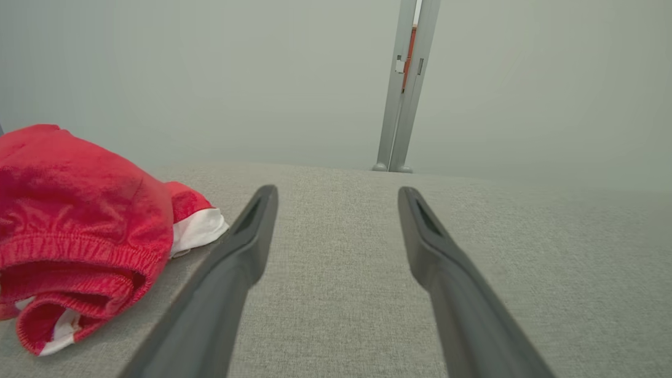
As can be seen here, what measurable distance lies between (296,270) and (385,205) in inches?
5.85

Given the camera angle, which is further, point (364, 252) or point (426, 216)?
point (364, 252)

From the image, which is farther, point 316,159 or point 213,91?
point 316,159

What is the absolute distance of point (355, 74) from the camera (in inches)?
26.48

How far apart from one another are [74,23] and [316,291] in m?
0.798

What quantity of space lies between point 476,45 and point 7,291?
0.790 m

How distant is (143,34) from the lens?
62.3 centimetres

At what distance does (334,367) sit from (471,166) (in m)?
0.706

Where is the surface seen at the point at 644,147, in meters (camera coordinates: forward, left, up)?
(0.752, -0.791, 0.107)

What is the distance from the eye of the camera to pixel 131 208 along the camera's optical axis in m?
0.210

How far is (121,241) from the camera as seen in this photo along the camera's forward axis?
205 mm

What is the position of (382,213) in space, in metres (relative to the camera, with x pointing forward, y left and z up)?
(0.352, -0.054, -0.028)

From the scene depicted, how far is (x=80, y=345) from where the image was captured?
19.8 cm

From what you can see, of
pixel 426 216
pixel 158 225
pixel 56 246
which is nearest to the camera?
pixel 426 216

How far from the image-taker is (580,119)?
0.720m

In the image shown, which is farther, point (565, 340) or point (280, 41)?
point (280, 41)

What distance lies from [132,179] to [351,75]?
1.836 ft

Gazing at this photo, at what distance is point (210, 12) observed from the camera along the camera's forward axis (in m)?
0.604

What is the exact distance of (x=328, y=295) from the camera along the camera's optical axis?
246 millimetres

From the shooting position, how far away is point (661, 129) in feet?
2.393

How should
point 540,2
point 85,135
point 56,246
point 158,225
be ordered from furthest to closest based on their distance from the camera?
point 85,135, point 540,2, point 158,225, point 56,246

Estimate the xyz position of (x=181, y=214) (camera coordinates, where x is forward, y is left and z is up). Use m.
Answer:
(0.265, 0.138, -0.023)

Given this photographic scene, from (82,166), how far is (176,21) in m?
0.576
